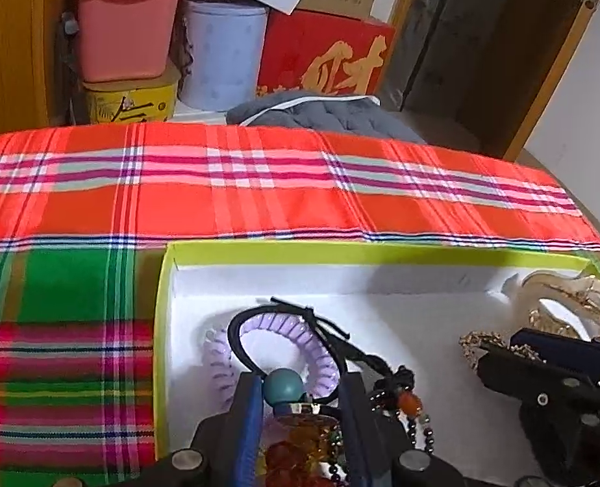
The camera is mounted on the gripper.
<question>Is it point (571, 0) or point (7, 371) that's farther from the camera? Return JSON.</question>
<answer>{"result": "point (571, 0)"}</answer>
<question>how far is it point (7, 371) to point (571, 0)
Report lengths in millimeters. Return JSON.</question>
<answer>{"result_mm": 1335}</answer>
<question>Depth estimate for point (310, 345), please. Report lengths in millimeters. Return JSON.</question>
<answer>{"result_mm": 164}</answer>
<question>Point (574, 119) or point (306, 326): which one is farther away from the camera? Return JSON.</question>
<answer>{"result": "point (574, 119)"}</answer>
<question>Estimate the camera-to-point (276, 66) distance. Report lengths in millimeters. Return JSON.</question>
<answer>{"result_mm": 952}</answer>
